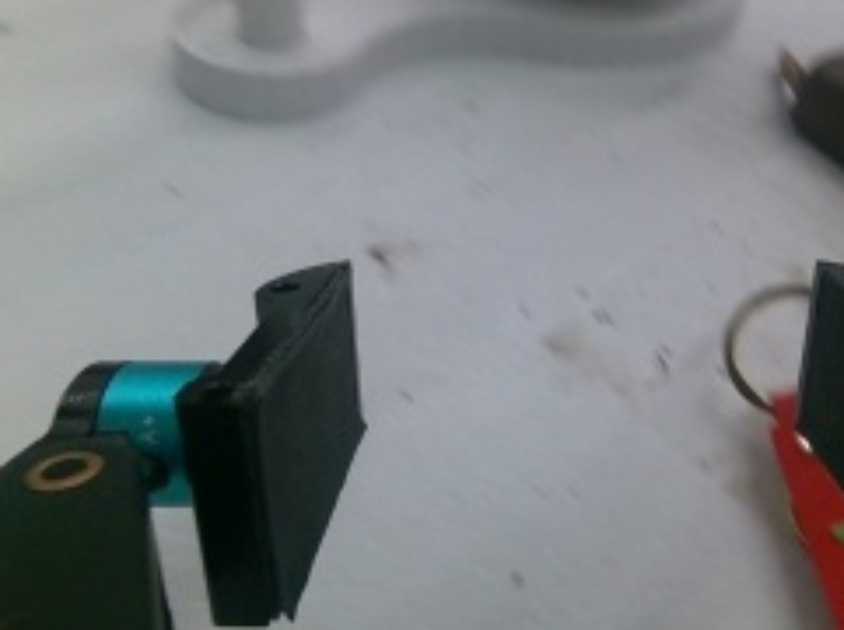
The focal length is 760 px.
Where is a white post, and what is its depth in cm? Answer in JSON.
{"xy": [274, 1], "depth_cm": 22.0}
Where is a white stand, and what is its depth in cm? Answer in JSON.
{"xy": [274, 57], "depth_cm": 22.3}
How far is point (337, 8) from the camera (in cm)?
25.1
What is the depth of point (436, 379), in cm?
16.7
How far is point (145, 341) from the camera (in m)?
0.162
